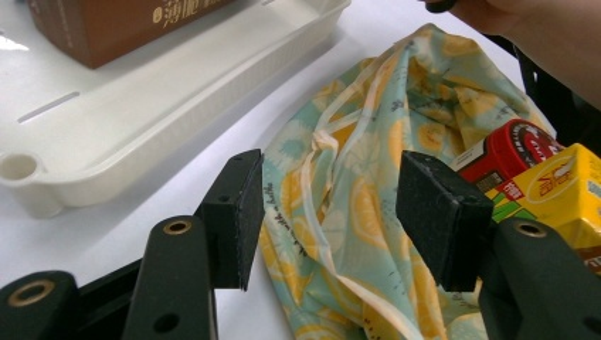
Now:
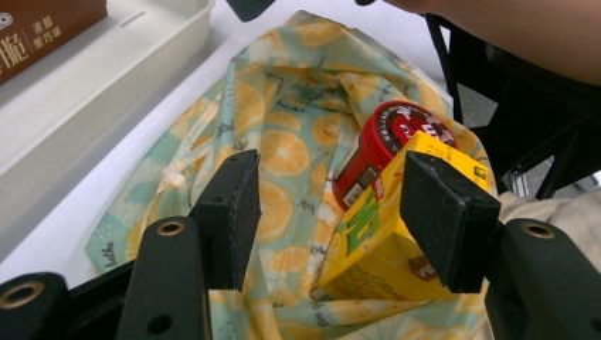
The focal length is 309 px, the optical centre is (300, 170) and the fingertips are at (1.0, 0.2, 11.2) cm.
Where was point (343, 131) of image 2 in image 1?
[444, 141]
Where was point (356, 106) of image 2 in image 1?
[467, 120]
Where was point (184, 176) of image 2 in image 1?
[337, 141]
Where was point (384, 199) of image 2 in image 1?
[529, 198]
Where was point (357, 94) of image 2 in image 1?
[475, 108]
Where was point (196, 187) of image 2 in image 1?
[347, 153]
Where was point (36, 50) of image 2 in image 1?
[203, 8]
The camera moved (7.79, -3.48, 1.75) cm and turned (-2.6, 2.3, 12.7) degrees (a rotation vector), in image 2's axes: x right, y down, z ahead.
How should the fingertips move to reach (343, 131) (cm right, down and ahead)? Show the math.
In image 1: (444, 141)
Lens distortion: small
With the camera's turn undone = (444, 141) rotated by (2.6, -2.3, -12.7) degrees = (419, 98)
Shift in x = 419 - 343 = 76 px
Pixels from centre = 419 - 300 = 119 px
Depth = (focal length × move right - pixels from centre × move ahead) / shift = (309 × 7.79 - 119 × 1.75) / 76 = (2407.11 - 208.25) / 76 = 2198.86 / 76 = 28.9 cm
Right of the camera = (x - centre x) × depth / focal length = (343 - 300) × 28.9 / 309 = 4.0 cm
Down from the camera = (y - centre y) × depth / focal length = (131 - 170) × 28.9 / 309 = -3.6 cm
From the fingertips = (right, down, depth) - fingertips = (4.0, -3.6, 28.9) - (1.0, 0.2, 11.2) = (3.0, -3.8, 17.7) cm
Between the fingers? no
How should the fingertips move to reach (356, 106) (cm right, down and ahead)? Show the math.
In image 1: (467, 120)
Lens distortion: small
With the camera's turn undone = (467, 120) rotated by (2.6, -2.3, -12.7) degrees = (437, 73)
Shift in x = 437 - 356 = 81 px
Pixels from centre = 437 - 300 = 137 px
Depth = (focal length × move right - pixels from centre × move ahead) / shift = (309 × 7.79 - 137 × 1.75) / 81 = (2407.11 - 239.75) / 81 = 2167.36 / 81 = 26.8 cm
Right of the camera = (x - centre x) × depth / focal length = (356 - 300) × 26.8 / 309 = 4.9 cm
Down from the camera = (y - centre y) × depth / focal length = (106 - 170) × 26.8 / 309 = -5.6 cm
From the fingertips = (right, down, depth) - fingertips = (4.9, -5.6, 26.8) - (1.0, 0.2, 11.2) = (3.9, -5.8, 15.6) cm
Between the fingers? no
